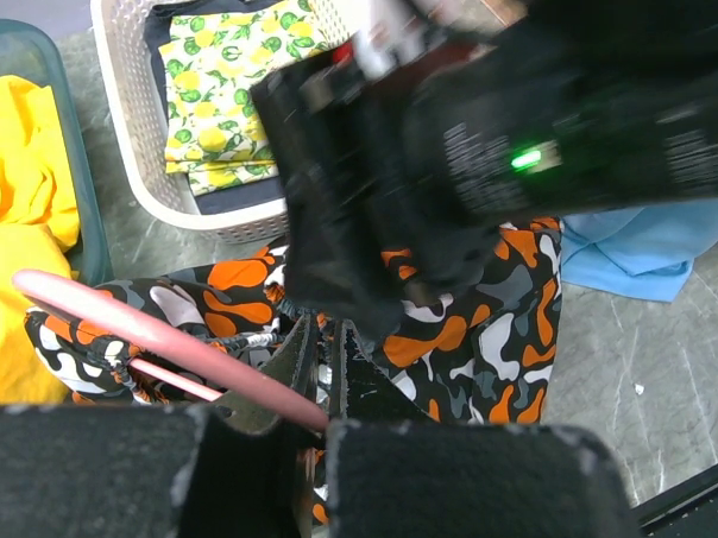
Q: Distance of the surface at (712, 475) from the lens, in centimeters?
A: 36.4 cm
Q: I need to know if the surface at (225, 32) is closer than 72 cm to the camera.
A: Yes
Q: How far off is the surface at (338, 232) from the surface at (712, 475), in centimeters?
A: 39.1 cm
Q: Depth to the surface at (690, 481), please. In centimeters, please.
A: 36.3 cm
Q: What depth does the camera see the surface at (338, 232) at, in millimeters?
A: 158 mm
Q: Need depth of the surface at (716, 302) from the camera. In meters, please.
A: 0.421 m
